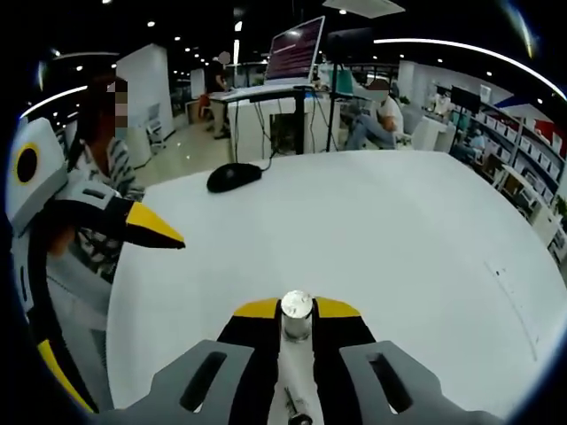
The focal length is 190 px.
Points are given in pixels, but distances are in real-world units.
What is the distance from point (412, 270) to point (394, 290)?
45 millimetres

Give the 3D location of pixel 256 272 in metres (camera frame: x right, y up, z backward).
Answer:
(-0.041, -0.065, -0.204)

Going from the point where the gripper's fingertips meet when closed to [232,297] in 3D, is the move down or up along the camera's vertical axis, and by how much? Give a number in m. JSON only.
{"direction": "down", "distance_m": 0.025}

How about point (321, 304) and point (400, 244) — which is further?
point (400, 244)

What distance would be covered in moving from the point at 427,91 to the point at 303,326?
5.529m

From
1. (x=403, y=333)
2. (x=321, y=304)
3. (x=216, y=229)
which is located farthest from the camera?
(x=216, y=229)

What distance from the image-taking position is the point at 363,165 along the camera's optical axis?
435 mm

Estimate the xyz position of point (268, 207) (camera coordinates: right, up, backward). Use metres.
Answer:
(-0.038, 0.012, -0.295)

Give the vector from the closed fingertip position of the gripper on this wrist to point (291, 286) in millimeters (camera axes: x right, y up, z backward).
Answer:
(-5, -14, -66)

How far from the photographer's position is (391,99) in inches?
60.55

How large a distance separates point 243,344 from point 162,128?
168.80 inches

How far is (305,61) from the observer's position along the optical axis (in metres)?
0.406

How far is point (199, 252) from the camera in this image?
22.1 cm

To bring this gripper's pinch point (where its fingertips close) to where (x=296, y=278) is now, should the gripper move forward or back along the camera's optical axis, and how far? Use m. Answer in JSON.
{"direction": "forward", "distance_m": 0.073}

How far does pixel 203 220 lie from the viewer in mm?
269

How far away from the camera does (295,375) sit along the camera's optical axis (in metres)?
0.118

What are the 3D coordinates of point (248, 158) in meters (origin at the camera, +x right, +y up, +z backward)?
(-0.506, 0.657, -2.034)

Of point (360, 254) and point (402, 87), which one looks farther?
point (402, 87)

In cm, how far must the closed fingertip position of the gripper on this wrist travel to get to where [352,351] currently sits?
7.8

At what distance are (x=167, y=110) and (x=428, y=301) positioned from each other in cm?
476.5

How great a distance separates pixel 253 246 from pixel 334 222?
0.120 meters

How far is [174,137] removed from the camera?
11.191ft

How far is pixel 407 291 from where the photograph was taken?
178 mm

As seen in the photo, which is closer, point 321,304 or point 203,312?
point 321,304

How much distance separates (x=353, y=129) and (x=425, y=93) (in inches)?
141.85

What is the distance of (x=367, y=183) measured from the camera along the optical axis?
363 mm

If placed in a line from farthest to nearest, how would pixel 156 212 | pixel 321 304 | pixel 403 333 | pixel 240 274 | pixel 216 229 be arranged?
pixel 156 212 → pixel 216 229 → pixel 240 274 → pixel 403 333 → pixel 321 304
